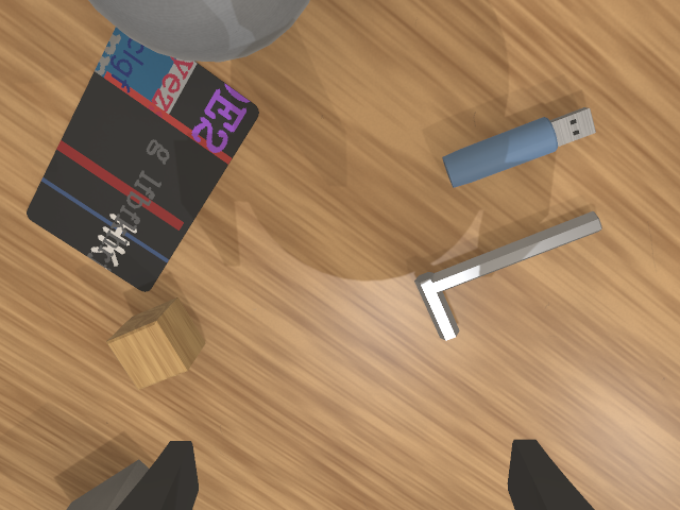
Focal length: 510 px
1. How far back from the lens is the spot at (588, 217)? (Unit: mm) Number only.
173
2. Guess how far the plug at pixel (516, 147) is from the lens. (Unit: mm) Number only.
161
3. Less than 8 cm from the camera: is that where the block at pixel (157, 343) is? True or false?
false
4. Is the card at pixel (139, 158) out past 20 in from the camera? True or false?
false
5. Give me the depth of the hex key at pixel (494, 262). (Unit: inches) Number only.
7.1
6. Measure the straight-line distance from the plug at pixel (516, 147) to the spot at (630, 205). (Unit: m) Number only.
0.049
